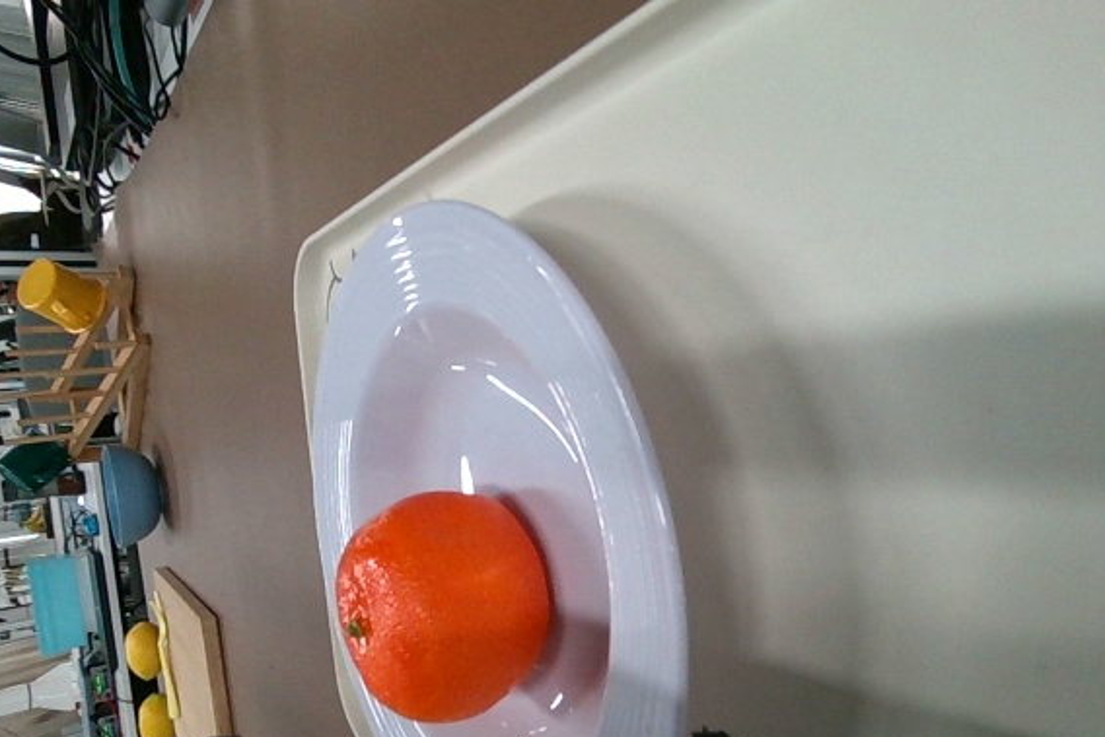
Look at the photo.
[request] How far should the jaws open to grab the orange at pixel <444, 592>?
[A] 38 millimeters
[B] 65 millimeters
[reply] B
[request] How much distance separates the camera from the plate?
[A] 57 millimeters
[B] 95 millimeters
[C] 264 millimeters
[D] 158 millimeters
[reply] C
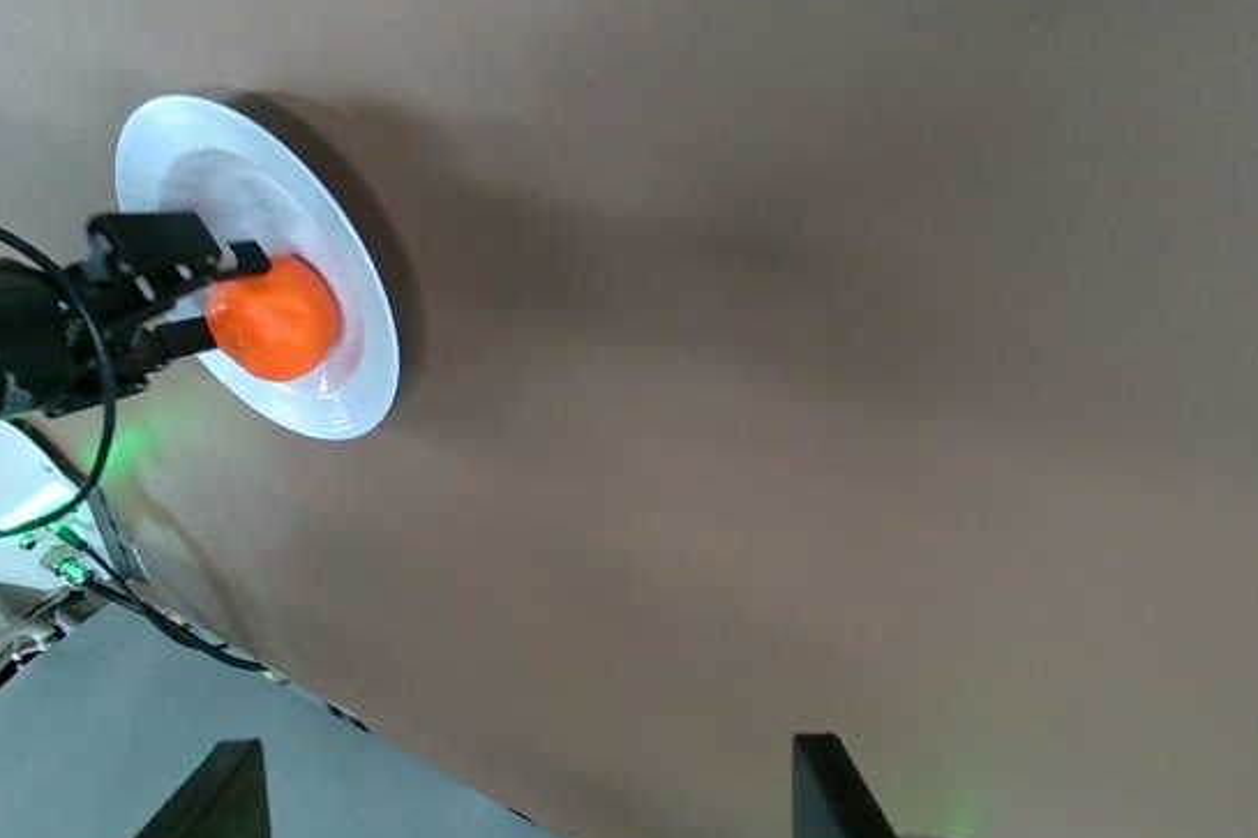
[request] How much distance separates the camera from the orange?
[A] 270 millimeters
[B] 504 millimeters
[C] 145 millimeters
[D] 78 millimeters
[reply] B
